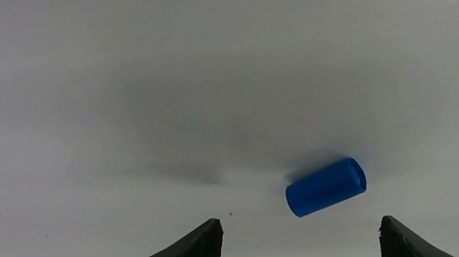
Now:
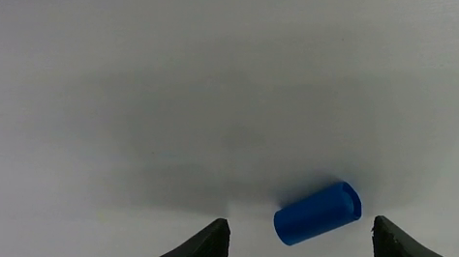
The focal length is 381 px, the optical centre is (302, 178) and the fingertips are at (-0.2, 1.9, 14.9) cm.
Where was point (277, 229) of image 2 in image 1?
[289, 202]
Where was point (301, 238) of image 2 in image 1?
[312, 209]
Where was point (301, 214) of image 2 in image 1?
[311, 188]
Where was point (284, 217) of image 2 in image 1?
[294, 191]
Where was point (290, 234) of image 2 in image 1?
[302, 206]
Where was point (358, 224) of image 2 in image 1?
[364, 197]
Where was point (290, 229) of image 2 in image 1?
[302, 202]
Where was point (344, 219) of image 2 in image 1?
[351, 192]
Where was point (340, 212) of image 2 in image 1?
[348, 185]
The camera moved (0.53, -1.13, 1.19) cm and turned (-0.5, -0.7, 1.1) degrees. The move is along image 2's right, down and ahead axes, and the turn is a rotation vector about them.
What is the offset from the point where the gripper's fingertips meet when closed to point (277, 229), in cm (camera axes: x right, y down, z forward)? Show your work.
In image 1: (289, 202)
Lens distortion: small
Without the rotation = (289, 202) rotated by (0.5, 0.7, -1.1) degrees = (294, 199)
Parallax in y = 199 - 229 = -30 px
Pixels from centre = 199 - 178 = 21 px
Depth = (focal length * move down - pixels from centre * move ahead) / parallax = (381 * (-1.13) - 21 * 1.19) / (-30) = (-430.53 - 24.99) / (-30) = -455.52 / (-30) = 15.2 cm
Right of the camera = (x - centre x) * depth / focal length = (277 - 302) * 15.2 / 381 = -1.0 cm
Down from the camera = (y - centre y) * depth / focal length = (229 - 178) * 15.2 / 381 = 2.0 cm
Offset = (right, down, depth) - fingertips = (-1.0, 2.0, 15.2) - (-0.2, 1.9, 14.9) = (-0.8, 0.1, 0.3) cm
Would closing now pinch that exact spot? yes
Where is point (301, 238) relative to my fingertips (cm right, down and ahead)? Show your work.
In image 1: (312, 209)
Lens distortion: small
Without the rotation = (312, 209) rotated by (0.5, 0.7, -1.1) degrees = (317, 205)
Parallax in y = 205 - 238 = -33 px
Pixels from centre = 205 - 178 = 27 px
Depth = (focal length * move down - pixels from centre * move ahead) / parallax = (381 * (-1.13) - 27 * 1.19) / (-33) = (-430.53 - 32.13) / (-33) = -462.66 / (-33) = 14.0 cm
Right of the camera = (x - centre x) * depth / focal length = (301 - 302) * 14.0 / 381 = 0.0 cm
Down from the camera = (y - centre y) * depth / focal length = (238 - 178) * 14.0 / 381 = 2.2 cm
Offset = (right, down, depth) - fingertips = (0.0, 2.2, 14.0) - (-0.2, 1.9, 14.9) = (0.2, 0.3, -0.9) cm
Would closing now pinch that exact spot? yes
